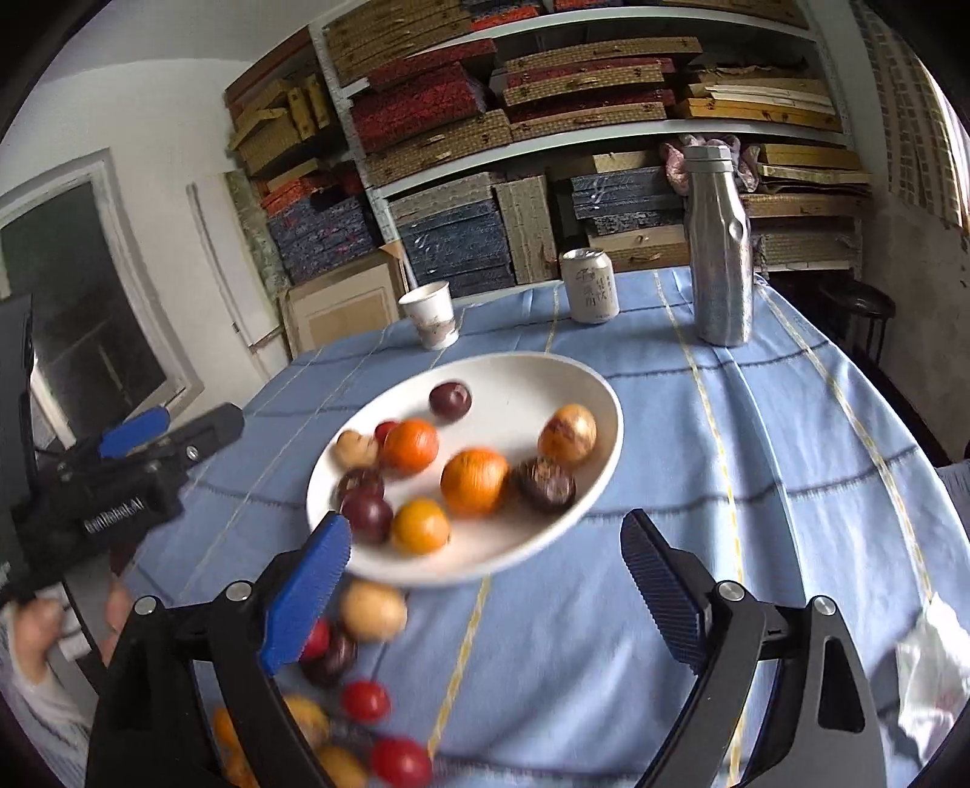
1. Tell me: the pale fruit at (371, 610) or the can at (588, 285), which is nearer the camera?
The pale fruit
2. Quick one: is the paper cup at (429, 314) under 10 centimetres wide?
Yep
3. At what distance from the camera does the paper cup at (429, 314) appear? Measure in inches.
Around 19.7 inches
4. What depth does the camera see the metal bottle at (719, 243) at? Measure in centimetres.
Around 28.4 centimetres
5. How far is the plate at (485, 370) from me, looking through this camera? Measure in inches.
Around 14.9 inches
